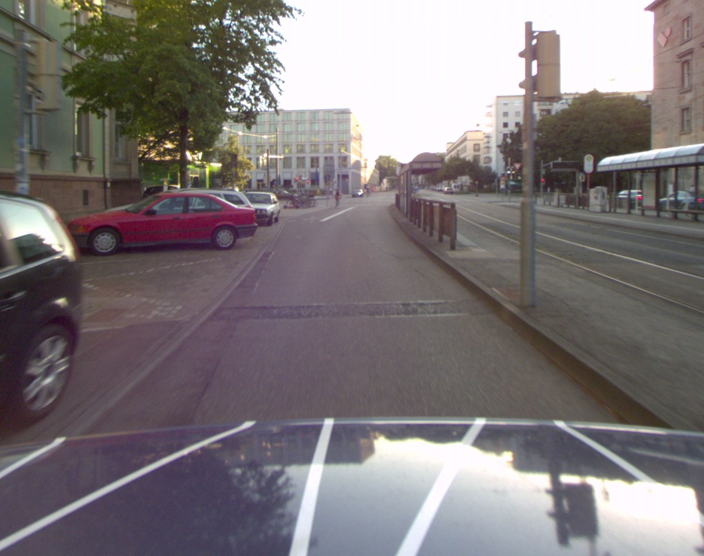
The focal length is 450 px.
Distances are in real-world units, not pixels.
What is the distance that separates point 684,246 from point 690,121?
3784 centimetres

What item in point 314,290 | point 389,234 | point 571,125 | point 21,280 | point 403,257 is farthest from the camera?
point 571,125

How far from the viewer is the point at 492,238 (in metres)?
15.0

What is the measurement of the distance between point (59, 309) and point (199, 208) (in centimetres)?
780

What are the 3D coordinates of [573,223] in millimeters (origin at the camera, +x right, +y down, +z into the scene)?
(10226, -2663, 21310)

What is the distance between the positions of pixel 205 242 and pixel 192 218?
663mm

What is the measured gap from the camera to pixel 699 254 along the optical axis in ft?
38.3

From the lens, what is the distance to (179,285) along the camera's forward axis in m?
7.80

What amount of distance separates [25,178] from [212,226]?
6984mm

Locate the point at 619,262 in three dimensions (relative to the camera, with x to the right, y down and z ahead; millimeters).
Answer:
(5936, -437, 10447)

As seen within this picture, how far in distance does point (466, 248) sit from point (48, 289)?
379 inches

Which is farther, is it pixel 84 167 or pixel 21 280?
pixel 84 167

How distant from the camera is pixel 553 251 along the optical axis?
11.9 meters

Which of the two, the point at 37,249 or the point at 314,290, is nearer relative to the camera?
the point at 37,249

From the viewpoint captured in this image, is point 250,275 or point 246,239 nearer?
point 250,275

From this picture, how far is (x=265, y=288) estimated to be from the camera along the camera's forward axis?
7739 mm

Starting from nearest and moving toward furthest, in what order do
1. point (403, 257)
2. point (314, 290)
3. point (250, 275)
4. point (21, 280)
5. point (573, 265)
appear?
point (21, 280) < point (314, 290) < point (250, 275) < point (573, 265) < point (403, 257)

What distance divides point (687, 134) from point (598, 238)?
118 ft

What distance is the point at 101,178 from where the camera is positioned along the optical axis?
1784cm

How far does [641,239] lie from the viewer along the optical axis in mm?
14834

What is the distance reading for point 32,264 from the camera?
9.98ft

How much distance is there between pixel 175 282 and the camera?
795 cm

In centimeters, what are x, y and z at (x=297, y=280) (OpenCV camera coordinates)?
(-102, -1, 834)
